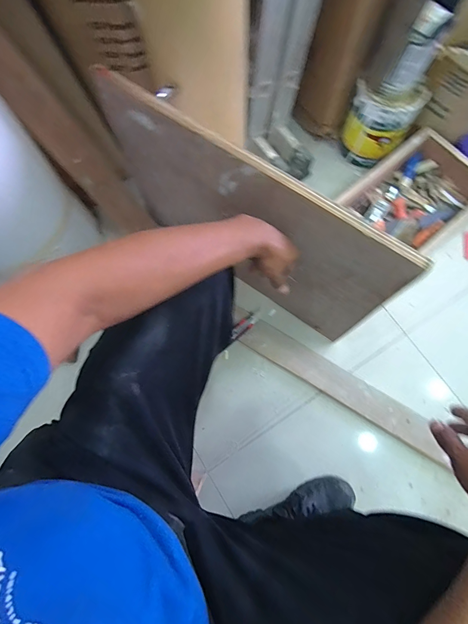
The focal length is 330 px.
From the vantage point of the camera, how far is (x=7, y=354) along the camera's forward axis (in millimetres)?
211

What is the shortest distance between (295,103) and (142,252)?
30.06 inches

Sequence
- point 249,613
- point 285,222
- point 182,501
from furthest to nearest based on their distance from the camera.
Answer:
point 285,222
point 182,501
point 249,613

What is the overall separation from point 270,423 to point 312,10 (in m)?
0.895

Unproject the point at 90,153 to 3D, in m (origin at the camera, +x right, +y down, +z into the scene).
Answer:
(-0.306, -0.338, 0.706)

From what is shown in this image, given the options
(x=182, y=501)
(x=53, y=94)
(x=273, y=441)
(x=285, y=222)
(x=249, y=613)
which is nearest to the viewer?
(x=249, y=613)

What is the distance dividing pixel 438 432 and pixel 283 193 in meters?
0.388

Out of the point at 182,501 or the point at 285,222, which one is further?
the point at 285,222

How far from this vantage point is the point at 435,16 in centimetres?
63.8

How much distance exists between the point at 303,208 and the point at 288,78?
1.620 feet

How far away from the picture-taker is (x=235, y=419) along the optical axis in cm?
79.9

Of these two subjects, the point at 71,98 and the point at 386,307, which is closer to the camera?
the point at 71,98

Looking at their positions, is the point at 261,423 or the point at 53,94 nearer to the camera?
the point at 53,94

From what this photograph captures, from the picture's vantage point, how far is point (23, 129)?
59.8cm

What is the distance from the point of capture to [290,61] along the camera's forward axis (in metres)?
0.757

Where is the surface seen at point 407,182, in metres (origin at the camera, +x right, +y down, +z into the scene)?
(0.469, -0.350, 0.892)

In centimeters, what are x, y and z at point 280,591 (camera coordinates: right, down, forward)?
(5.1, 30.3, 35.8)

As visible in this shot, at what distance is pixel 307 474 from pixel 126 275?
67.2 cm

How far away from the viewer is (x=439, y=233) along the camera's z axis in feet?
2.703

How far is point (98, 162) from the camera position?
72.9 cm

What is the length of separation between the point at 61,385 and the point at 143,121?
458 millimetres

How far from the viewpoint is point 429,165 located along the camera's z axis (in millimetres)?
900

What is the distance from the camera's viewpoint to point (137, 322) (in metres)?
0.411
